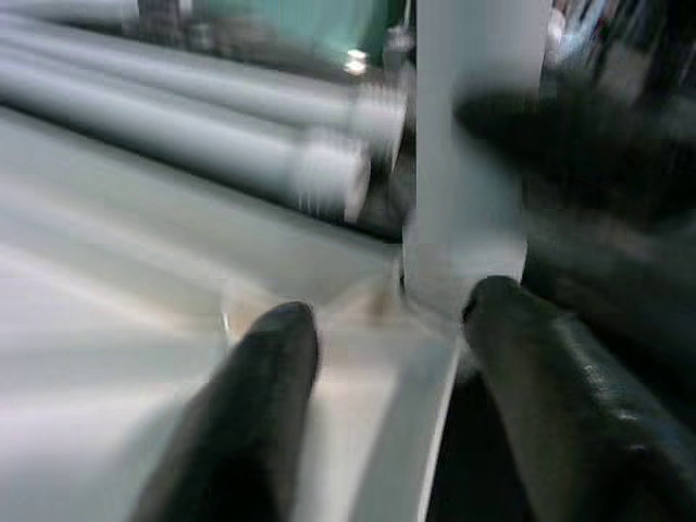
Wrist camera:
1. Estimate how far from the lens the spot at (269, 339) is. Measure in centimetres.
7.7 centimetres
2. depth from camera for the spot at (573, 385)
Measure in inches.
2.5 inches
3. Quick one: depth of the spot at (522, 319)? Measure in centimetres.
7.7 centimetres
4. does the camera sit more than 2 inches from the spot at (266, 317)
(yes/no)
Yes
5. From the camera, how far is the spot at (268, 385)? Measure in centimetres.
6.7 centimetres
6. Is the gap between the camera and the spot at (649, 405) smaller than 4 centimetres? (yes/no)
No
